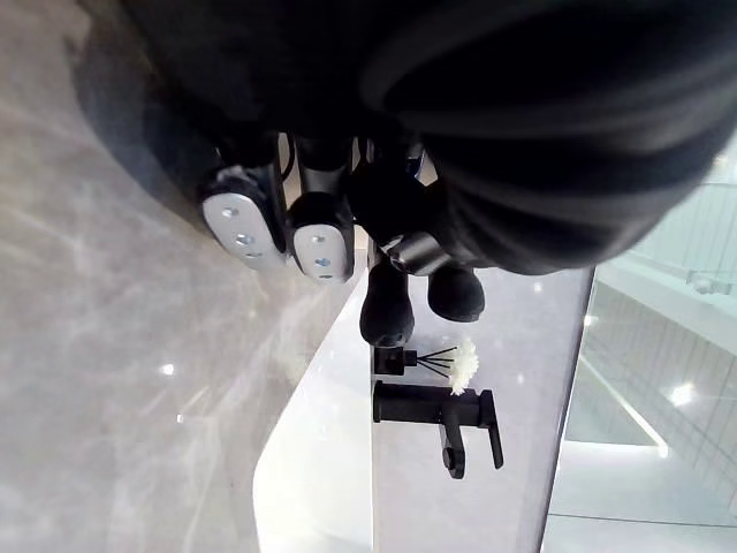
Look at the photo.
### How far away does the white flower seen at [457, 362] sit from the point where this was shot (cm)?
The distance between the lens and the white flower seen at [457, 362] is 51.8 cm.

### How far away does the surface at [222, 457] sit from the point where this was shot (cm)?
The distance between the lens and the surface at [222, 457] is 10.4 cm.

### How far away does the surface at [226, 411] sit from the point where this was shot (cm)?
The distance between the lens and the surface at [226, 411] is 10.6 cm.

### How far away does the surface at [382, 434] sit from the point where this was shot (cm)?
The distance between the lens and the surface at [382, 434] is 56.3 cm.

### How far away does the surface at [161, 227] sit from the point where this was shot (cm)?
The distance between the lens and the surface at [161, 227] is 7.4 cm.

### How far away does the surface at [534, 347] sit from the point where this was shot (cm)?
The distance between the lens and the surface at [534, 347] is 50.9 cm.

